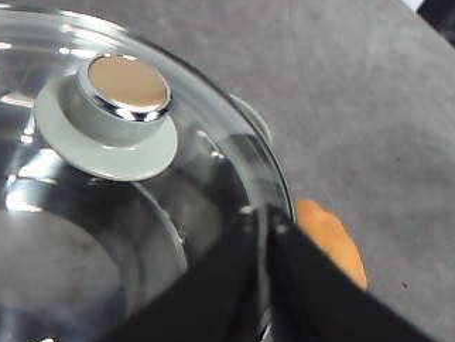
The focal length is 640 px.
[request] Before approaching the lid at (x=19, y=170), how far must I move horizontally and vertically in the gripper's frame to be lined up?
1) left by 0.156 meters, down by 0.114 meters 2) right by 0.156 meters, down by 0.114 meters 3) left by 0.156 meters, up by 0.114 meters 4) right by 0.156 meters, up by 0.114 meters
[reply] 1) left by 0.156 meters, down by 0.114 meters
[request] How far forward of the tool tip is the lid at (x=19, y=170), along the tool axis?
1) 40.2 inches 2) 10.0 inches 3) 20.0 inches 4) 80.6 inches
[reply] 2) 10.0 inches
